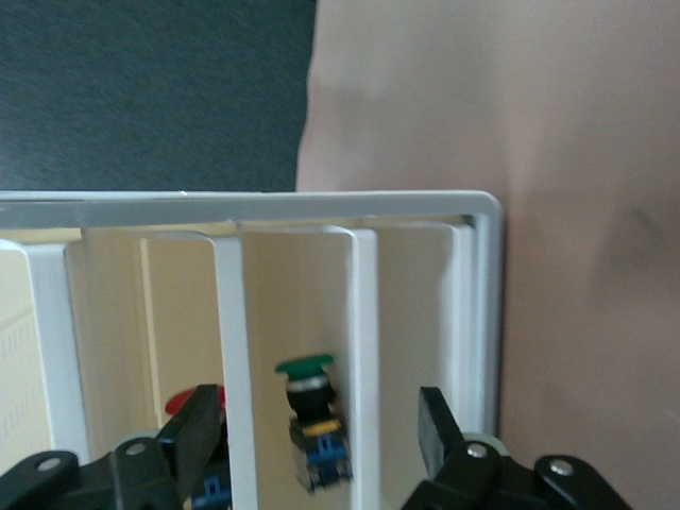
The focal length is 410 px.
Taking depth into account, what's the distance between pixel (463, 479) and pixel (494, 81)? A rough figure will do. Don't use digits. Twenty-three centimetres
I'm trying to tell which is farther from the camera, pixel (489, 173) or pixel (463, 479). Pixel (489, 173)
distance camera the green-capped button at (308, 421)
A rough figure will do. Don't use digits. Twenty-six centimetres
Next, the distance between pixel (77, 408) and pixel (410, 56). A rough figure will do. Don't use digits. Thirty-two centimetres
